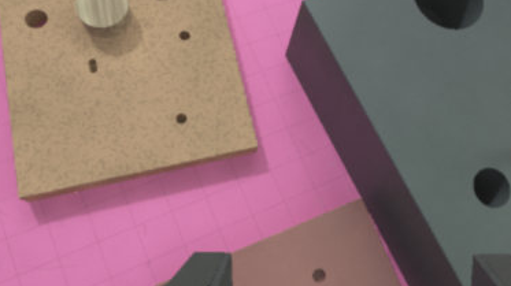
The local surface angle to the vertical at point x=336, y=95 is 0°.
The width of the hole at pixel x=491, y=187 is 0.02 m.
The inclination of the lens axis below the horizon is 74°.
